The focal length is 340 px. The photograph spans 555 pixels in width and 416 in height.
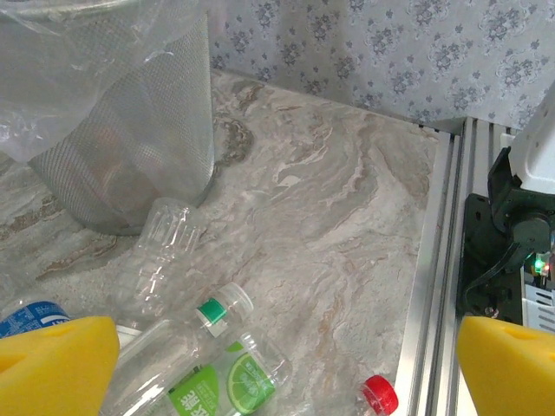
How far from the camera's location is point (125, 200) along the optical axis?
0.383 m

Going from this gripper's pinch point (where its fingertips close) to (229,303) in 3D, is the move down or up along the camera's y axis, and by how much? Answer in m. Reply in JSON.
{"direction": "down", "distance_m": 0.060}

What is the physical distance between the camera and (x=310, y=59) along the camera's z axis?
0.690m

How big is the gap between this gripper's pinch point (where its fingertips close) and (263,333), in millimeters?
251

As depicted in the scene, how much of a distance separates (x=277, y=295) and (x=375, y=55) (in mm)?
491

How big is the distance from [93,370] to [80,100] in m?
0.242

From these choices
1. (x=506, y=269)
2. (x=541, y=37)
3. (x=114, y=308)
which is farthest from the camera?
(x=541, y=37)

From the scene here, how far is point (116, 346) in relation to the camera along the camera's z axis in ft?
0.312

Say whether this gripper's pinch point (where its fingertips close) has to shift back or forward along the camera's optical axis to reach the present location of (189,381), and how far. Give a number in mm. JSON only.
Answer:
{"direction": "forward", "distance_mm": 195}

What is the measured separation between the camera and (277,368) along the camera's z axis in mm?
296

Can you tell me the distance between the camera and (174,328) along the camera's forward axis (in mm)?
362

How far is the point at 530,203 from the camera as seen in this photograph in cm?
32.7

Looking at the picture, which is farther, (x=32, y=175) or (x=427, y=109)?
(x=427, y=109)

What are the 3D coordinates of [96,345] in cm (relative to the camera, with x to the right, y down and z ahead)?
(-4.6, 3.4, 8.4)

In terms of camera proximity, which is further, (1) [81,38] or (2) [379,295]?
(2) [379,295]

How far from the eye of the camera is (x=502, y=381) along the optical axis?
0.248 ft

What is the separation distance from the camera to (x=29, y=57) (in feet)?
0.734

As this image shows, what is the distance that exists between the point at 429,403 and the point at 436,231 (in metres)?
0.224

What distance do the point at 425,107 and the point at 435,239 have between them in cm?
32.0

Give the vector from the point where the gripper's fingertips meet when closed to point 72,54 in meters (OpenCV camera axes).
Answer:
(-0.147, -0.142, 0.141)

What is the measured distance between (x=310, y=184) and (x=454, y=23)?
0.361 meters

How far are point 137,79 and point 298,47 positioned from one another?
1.574 ft

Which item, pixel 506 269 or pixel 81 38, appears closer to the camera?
pixel 81 38

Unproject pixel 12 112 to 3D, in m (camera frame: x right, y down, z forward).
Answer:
(-0.196, -0.070, 0.244)

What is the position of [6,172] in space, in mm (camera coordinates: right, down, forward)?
(-403, -53, 493)

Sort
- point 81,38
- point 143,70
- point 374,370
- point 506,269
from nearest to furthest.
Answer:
1. point 81,38
2. point 143,70
3. point 374,370
4. point 506,269

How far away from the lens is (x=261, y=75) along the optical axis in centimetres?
76.0
